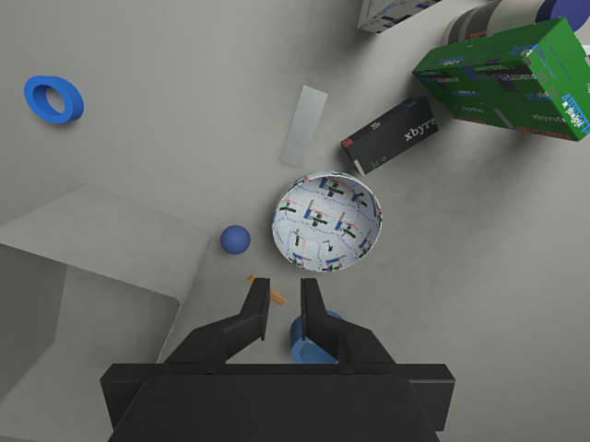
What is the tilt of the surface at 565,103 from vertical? 90°.
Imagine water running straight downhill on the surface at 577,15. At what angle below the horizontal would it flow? 0°.
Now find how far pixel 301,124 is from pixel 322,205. 11.7cm.
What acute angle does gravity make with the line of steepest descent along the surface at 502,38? 0°.
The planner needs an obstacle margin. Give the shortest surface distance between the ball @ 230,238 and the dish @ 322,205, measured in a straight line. 4.1cm.
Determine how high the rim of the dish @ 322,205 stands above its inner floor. 5.2cm.
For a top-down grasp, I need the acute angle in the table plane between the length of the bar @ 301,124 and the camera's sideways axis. 71°.
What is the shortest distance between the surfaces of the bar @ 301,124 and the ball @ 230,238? 10.9cm.
